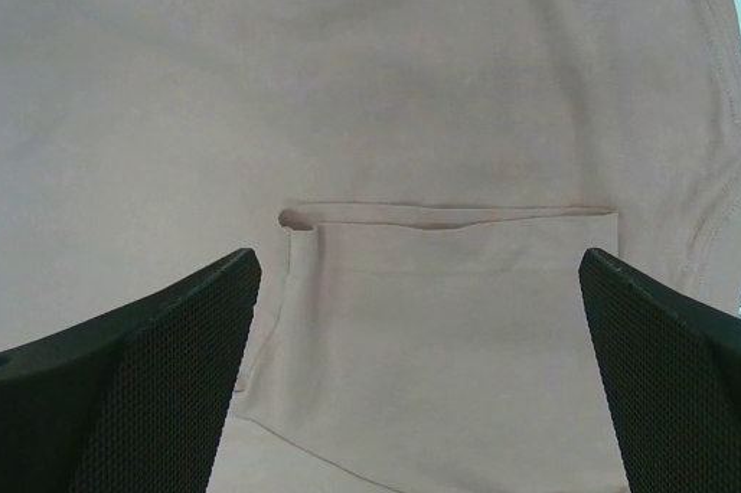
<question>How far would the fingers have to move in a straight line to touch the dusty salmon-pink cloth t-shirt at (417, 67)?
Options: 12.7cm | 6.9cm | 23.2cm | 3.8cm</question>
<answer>12.7cm</answer>
